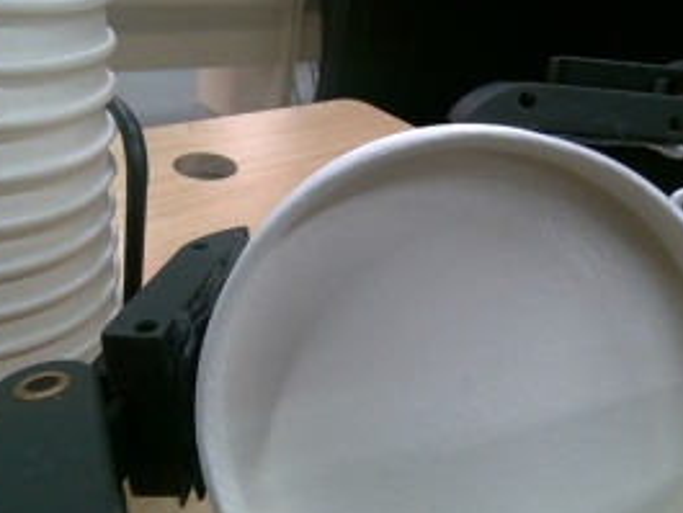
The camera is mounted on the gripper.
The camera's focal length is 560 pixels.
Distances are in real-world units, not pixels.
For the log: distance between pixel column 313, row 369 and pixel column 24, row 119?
110 mm
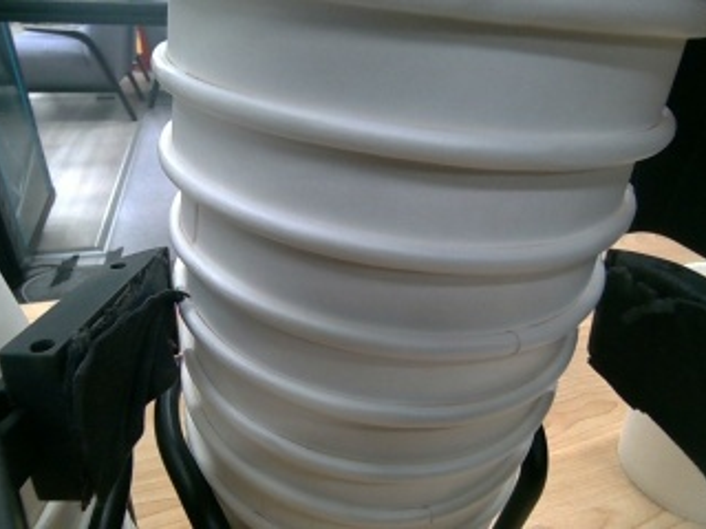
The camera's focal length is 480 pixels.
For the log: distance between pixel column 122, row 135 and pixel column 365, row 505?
3007 mm
